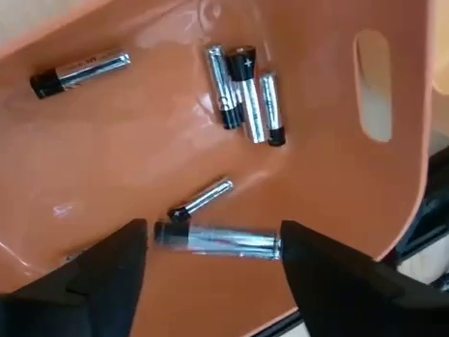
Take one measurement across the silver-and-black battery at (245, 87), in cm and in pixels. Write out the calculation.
True size ≈ 4.8 cm
Opposite edges: (240, 48), (252, 141)
Size in pixels = √((252 − 240)² + (141 − 48)²) = 94 px
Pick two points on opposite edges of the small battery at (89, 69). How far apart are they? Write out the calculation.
True size ≈ 4.4 cm
Opposite edges: (33, 88), (129, 56)
Size in pixels = √((129 − 33)² + (88 − 56)²) = 101 px
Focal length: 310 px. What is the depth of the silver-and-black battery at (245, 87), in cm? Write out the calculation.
Depth = focal length × true size / size in pixels = 310 × 4.8 / 94 = 15.8 cm
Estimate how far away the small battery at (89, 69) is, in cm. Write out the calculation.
Depth = focal length × true size / size in pixels = 310 × 4.4 / 101 = 13.5 cm
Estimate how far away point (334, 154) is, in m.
0.15
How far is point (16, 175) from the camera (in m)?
0.15
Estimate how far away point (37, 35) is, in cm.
8.5
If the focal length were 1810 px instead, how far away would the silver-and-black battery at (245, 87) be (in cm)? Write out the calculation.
Depth = focal length × true size / size in pixels = 1810 × 4.8 / 94 = 92.4 cm
